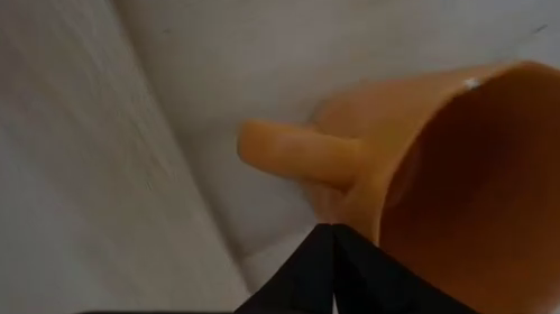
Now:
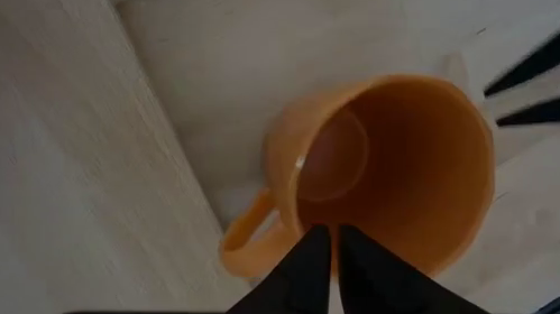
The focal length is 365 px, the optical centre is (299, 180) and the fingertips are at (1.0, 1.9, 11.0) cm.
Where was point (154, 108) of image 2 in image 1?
[152, 115]
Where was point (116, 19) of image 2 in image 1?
[105, 0]
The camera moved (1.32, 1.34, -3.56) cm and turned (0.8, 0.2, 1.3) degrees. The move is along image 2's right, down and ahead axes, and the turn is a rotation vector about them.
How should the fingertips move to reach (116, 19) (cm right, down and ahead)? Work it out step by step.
Match in image 1: (105, 0)
Lens distortion: small
Corrected for the turn = (105, 0) rotated by (-0.8, -0.2, -1.3) degrees = (101, 10)
Disparity in x = 101 − 116 = -15 px
Pixels from centre = 101 − 299 = -198 px
Depth = (focal length × move right − pixels from centre × move ahead) / disparity = (365 × 1.32 − (-198) × (-3.56)) / (-15) = (481.8 − 704.88) / (-15) = -223.08 / (-15) = 14.9 cm
Right of the camera ≈ -7.6 cm
Down from the camera ≈ -6.7 cm
Offset = (right, down, depth) − fingertips = (-7.6, -6.7, 14.9) − (1.0, 1.9, 11.0) = (-8.6, -8.6, 3.9) cm
If I closed now, would that point be between the fingertips? no
